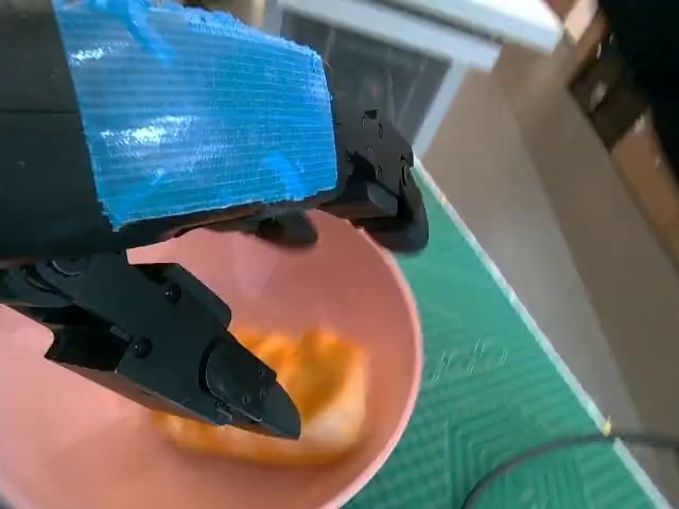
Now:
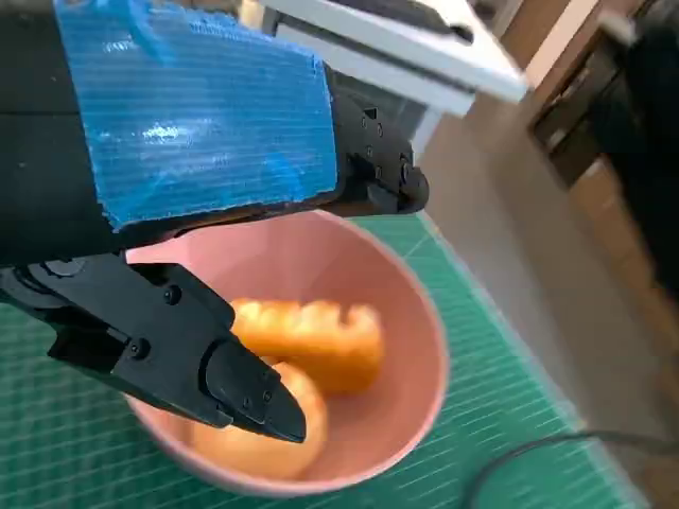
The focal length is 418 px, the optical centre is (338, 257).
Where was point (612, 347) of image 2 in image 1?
[653, 320]
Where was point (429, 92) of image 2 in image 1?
[451, 47]
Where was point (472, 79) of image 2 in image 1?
[498, 26]
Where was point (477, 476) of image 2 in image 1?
[476, 487]
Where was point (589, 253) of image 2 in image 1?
[631, 220]
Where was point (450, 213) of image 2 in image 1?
[478, 179]
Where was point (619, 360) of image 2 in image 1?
[660, 333]
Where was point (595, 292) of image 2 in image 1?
[636, 261]
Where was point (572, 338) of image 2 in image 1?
[608, 311]
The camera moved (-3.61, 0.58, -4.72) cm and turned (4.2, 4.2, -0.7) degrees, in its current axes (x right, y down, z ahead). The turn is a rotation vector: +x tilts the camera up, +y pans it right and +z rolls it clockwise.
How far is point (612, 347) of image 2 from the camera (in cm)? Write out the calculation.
In image 1: (653, 320)
Lens distortion: small
With the camera's turn undone = (653, 320) rotated by (-4.2, -4.2, 0.7) degrees = (610, 351)
Parallax in y = 351 - 347 = 4 px, too small to triangulate
Estimated depth ~ 168.9 cm
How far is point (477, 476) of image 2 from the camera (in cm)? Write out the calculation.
In image 1: (476, 487)
Lens distortion: small
With the camera's turn undone = (476, 487) rotated by (-4.2, -4.2, 0.7) degrees = (445, 525)
Parallax in y = 525 - 476 = 49 px
Pixels from centre = 525 - 257 = 268 px
Depth = (focal length * move down - pixels from centre * move ahead) / parallax = (418 * 0.58 - 268 * (-4.72)) / 49 = (242.44 - (-1264.96)) / 49 = 1507.4 / 49 = 30.8 cm
